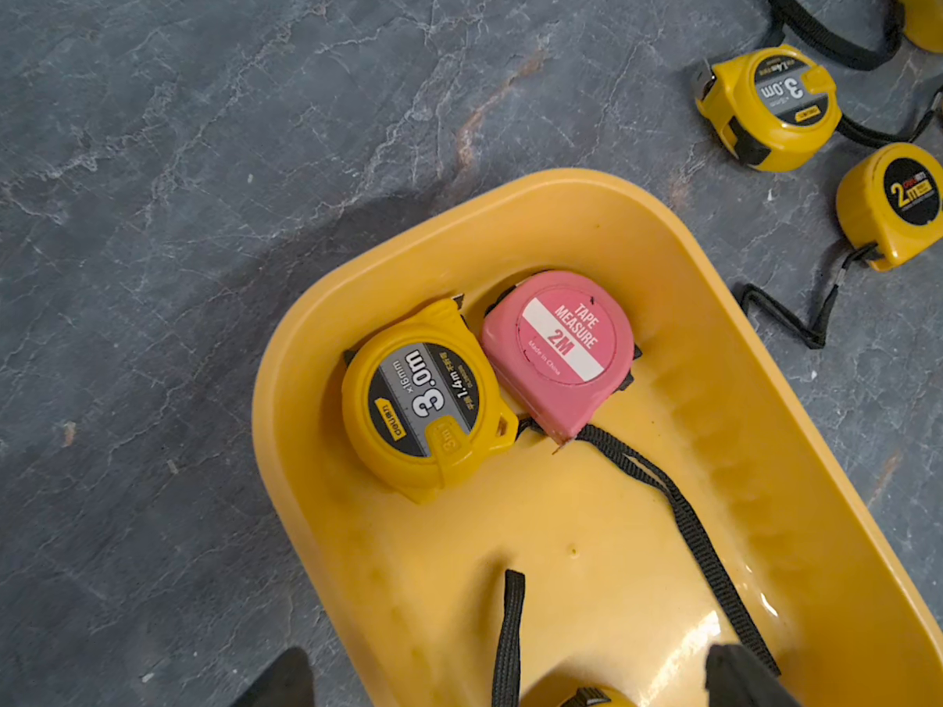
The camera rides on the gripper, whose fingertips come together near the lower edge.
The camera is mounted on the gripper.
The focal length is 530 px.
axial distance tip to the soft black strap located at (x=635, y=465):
0.129 m
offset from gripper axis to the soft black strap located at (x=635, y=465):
0.058 m to the right, 0.047 m down
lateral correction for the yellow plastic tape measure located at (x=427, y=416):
0.028 m to the left
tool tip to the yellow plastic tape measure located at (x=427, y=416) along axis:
0.103 m
